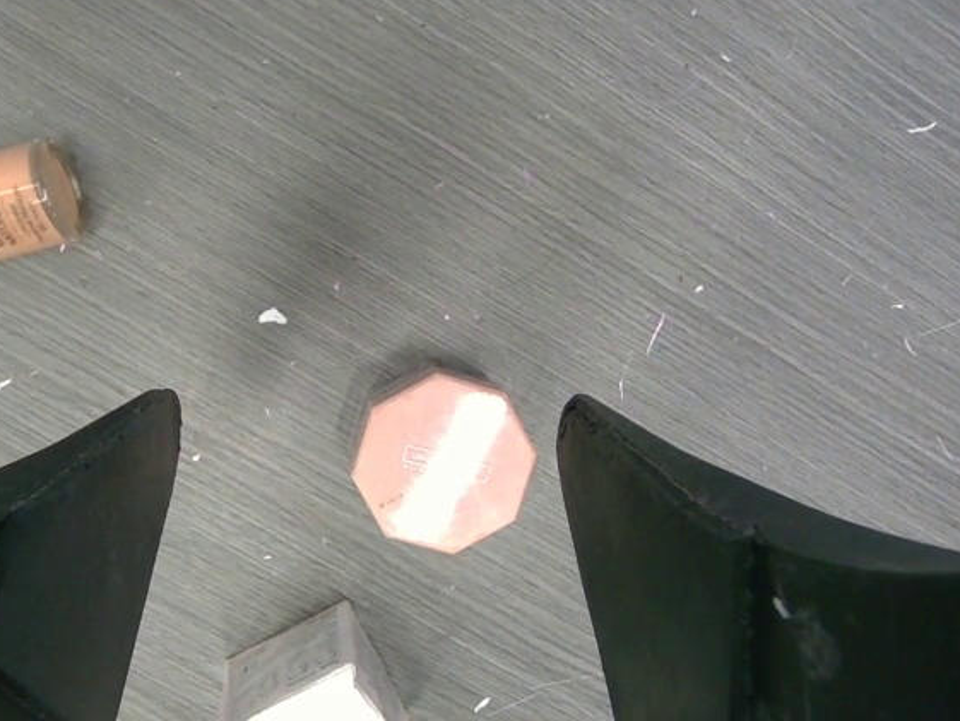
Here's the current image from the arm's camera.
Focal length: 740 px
To look directly at the white cube located at (308, 677), should a person sharing the camera's viewpoint turn right or left? Answer: left
Sweeping sideways from the photo's centre, which direction gets you to the white cube located at (308, 677) before you hit the edge, left or right? Answer: left
